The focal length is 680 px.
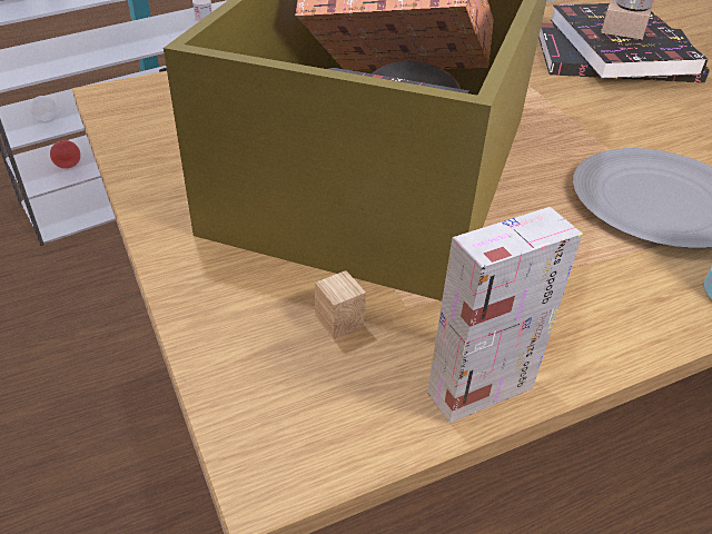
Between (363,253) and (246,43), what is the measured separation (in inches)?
10.53

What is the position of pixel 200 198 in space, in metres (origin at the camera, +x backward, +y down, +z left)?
(-0.718, -0.073, 0.165)

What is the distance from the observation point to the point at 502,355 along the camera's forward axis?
55.0 cm

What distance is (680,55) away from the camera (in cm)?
104.3

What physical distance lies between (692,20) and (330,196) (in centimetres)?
95.7

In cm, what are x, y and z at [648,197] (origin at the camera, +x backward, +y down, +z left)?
(-83.4, -8.3, -34.8)

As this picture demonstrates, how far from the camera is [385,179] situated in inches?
24.52

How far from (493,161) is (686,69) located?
53.0 centimetres

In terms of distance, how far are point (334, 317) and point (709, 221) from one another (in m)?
0.47

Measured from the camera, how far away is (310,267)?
0.72m

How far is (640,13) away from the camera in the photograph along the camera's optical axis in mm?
1062

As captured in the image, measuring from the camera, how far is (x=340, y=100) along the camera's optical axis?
0.59 meters

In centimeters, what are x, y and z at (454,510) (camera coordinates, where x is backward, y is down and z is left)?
(-135.0, 47.7, -19.3)

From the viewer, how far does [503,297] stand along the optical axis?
0.50 meters

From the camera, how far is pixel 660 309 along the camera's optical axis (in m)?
0.69

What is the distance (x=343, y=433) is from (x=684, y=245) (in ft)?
1.43

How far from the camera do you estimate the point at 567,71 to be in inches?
42.57
